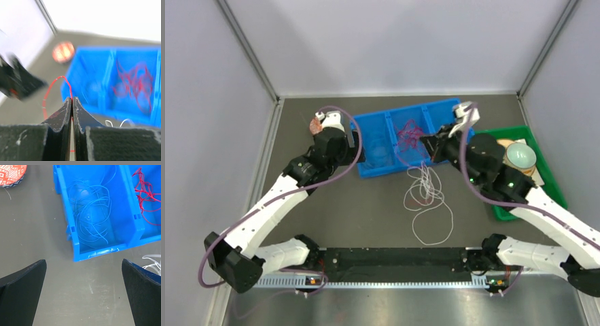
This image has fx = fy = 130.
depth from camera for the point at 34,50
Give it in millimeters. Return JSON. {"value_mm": 868}
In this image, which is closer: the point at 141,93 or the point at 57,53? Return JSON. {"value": "point at 141,93"}
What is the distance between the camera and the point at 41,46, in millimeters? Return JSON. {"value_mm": 907}
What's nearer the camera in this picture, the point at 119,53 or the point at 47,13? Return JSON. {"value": "point at 119,53"}
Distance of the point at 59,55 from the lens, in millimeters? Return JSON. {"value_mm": 714}
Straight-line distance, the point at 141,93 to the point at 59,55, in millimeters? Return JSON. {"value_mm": 443}
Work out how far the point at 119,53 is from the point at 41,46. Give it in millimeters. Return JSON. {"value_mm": 603}
